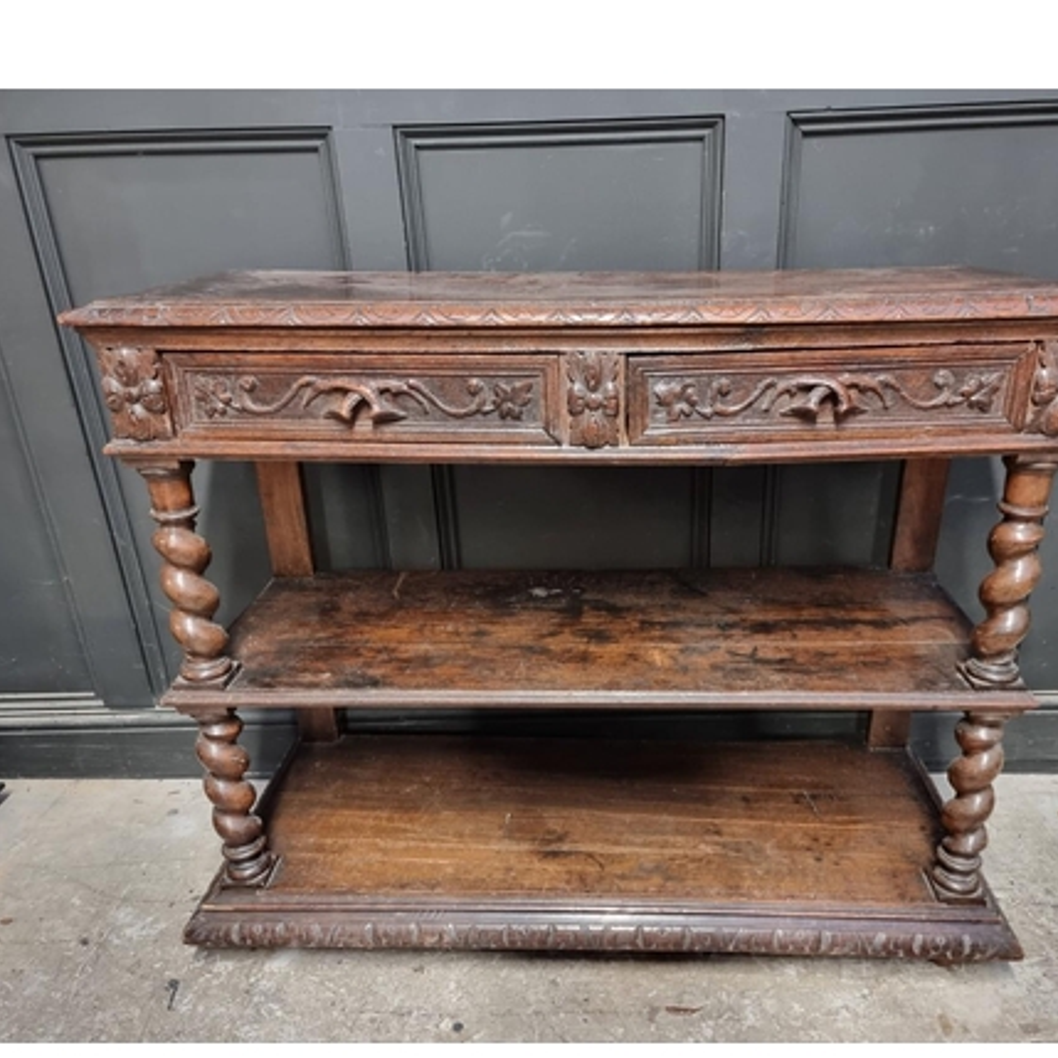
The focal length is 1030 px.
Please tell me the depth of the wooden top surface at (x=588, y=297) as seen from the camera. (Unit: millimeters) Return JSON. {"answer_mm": 1251}
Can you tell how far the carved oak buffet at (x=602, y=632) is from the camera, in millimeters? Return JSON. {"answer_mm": 1497}
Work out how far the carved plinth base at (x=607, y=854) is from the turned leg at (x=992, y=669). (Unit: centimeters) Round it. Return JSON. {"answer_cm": 62}
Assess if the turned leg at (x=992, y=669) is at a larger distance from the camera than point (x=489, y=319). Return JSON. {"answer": true}
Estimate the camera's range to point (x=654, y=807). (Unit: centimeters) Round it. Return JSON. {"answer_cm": 163}
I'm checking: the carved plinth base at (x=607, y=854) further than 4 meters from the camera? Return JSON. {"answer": false}
